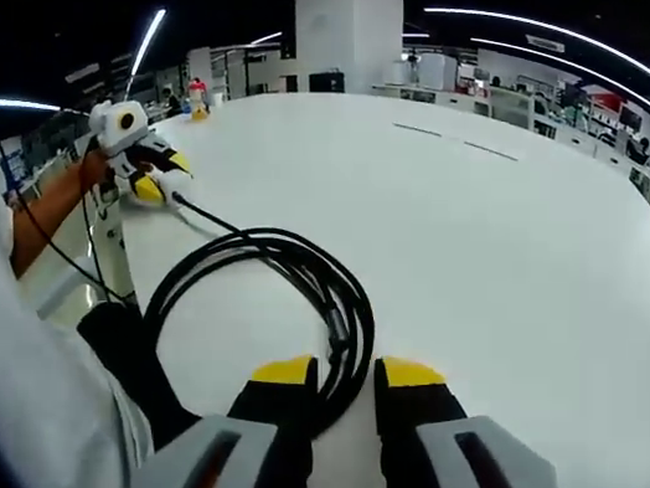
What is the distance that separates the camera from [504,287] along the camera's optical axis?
156 mm

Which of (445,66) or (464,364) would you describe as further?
(445,66)

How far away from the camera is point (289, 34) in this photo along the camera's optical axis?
9.467ft

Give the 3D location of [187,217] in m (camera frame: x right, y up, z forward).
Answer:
(-0.153, 0.029, 0.262)

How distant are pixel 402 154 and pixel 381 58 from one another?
10.956ft

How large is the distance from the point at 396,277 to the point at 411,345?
0.055 meters

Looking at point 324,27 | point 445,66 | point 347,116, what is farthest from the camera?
point 324,27

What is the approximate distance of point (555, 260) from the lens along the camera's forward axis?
0.559 feet

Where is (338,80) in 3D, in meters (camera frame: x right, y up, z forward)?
(0.119, 1.933, 2.651)

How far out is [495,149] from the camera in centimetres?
43.9

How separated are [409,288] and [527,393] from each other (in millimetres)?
104

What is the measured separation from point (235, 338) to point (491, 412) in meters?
0.148

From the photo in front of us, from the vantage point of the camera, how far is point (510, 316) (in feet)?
0.445

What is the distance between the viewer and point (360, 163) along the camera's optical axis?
13.97 inches

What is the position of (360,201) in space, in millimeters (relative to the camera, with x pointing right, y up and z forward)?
(36, 43, 263)

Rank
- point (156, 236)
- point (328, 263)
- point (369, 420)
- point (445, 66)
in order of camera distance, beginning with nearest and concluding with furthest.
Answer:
point (369, 420), point (328, 263), point (156, 236), point (445, 66)

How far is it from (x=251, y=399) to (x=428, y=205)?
0.241m

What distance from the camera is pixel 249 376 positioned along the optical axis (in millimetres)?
122

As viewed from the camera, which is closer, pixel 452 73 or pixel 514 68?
pixel 452 73

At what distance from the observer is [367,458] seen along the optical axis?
0.085 metres

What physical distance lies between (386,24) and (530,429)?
3.919m

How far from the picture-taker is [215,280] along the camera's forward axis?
182mm

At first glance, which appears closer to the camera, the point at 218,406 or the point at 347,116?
the point at 218,406
